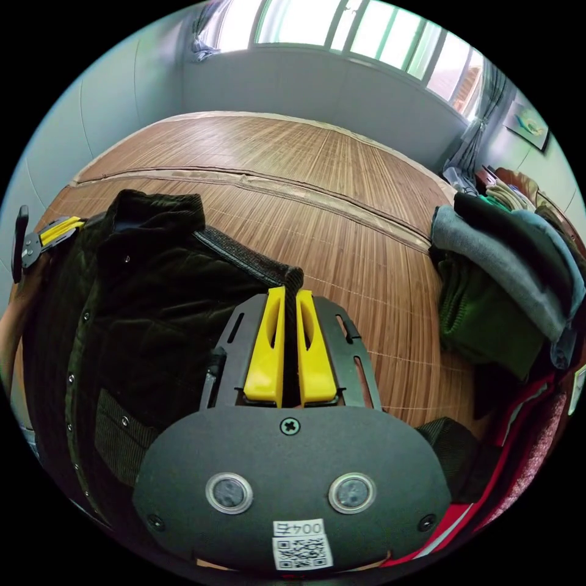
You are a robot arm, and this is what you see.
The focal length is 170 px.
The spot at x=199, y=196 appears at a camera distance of 7.3 in.
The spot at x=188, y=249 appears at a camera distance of 6.7 in.
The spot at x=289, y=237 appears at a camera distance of 8.5 in.
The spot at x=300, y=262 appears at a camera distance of 8.0 in.
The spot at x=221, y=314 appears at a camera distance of 6.1 in.
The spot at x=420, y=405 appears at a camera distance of 6.1 in.
